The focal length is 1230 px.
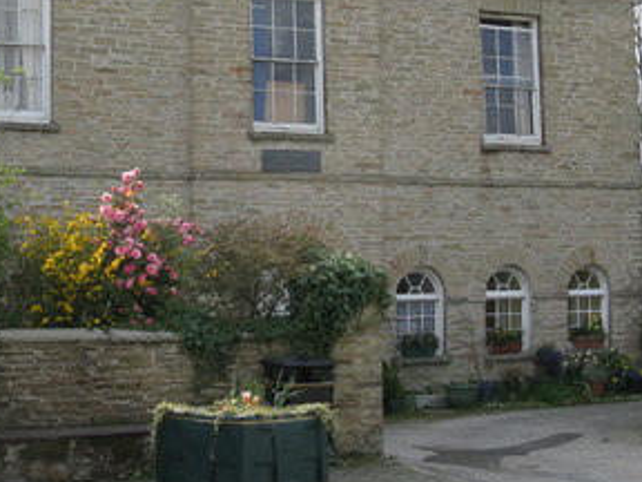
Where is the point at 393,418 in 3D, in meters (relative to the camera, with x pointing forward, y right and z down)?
(18.47, 1.06, 2.62)

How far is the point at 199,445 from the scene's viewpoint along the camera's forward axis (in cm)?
1061

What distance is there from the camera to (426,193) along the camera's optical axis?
19.7m

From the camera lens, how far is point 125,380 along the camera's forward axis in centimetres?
1171

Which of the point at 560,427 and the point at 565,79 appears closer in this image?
the point at 560,427

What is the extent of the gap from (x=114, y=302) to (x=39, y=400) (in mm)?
1453

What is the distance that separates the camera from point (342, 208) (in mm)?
18383

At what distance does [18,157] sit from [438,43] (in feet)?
23.9

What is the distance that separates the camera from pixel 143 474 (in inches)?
459

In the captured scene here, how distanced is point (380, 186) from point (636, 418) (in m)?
4.99

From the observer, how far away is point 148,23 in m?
17.3

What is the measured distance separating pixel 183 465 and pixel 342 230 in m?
8.08

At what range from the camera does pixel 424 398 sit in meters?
19.6

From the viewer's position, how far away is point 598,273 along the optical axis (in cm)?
2167

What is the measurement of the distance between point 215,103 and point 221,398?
20.6 ft

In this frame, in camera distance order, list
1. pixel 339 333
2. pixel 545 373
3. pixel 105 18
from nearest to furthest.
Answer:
pixel 339 333, pixel 105 18, pixel 545 373

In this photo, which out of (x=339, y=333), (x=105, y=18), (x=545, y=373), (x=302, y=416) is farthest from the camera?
(x=545, y=373)

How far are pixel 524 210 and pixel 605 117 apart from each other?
2486mm

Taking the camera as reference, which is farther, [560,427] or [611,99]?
[611,99]

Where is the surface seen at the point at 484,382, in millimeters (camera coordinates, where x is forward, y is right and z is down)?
(19980, 2591, 2246)

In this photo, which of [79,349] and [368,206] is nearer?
[79,349]

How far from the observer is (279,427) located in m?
10.7

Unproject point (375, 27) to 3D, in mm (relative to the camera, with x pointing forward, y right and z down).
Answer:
(18792, 832, -3254)
